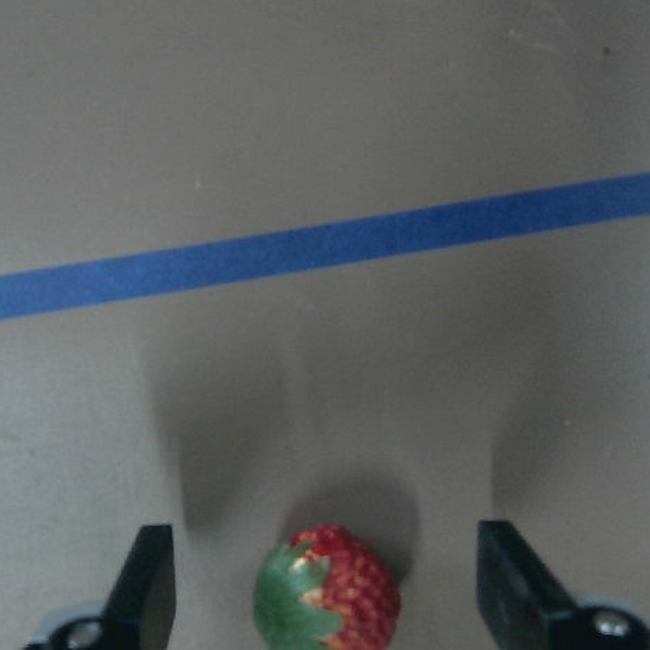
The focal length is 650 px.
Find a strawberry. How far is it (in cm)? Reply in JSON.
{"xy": [325, 593], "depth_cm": 14.0}
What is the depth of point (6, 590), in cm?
16.2
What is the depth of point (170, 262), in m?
0.150
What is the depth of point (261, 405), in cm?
15.8
